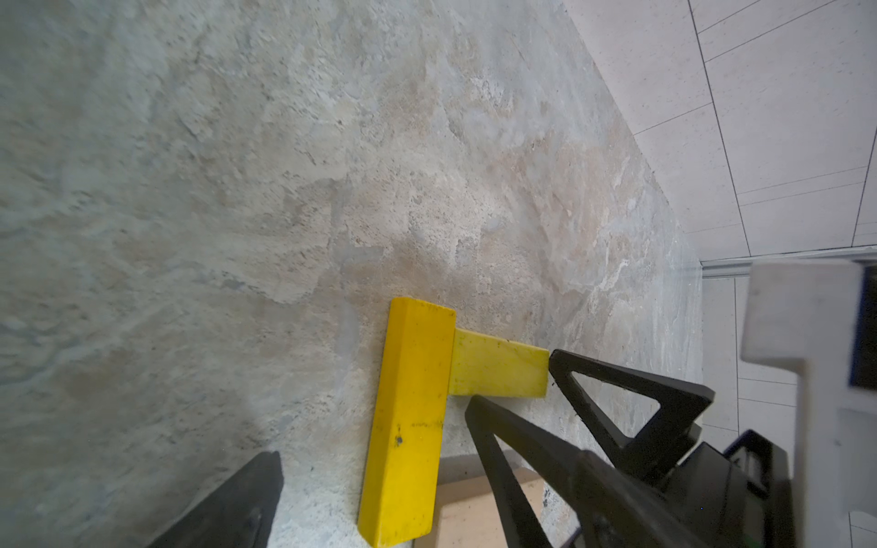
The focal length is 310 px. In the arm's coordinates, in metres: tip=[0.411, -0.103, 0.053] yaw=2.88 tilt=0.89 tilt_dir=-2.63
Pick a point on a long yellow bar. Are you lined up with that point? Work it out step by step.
Long yellow bar: pixel (397, 503)
Where the gripper would land if lowered straight down: (374, 435)
Error right in the picture ≈ 0.008 m
Error up in the picture ≈ -0.024 m
Picture right, in the arm's axes = (cos(yaw), sin(yaw)) = (cos(2.88), sin(2.88)) = (-0.966, 0.259)
Picture up, in the arm's axes = (-sin(yaw), cos(yaw)) = (-0.259, -0.966)
Move = error right · picture right + error up · picture up = 0.008 · (-0.966, 0.259) + (-0.024) · (-0.259, -0.966) = (-0.002, 0.025) m
Target = tip + move = (0.411, -0.103) + (-0.002, 0.025) = (0.409, -0.078) m
Distance to move = √((-0.002)² + 0.025²) = 0.025 m
Lined up (within 0.02 m)? 0.025 ≥ 0.02, so no
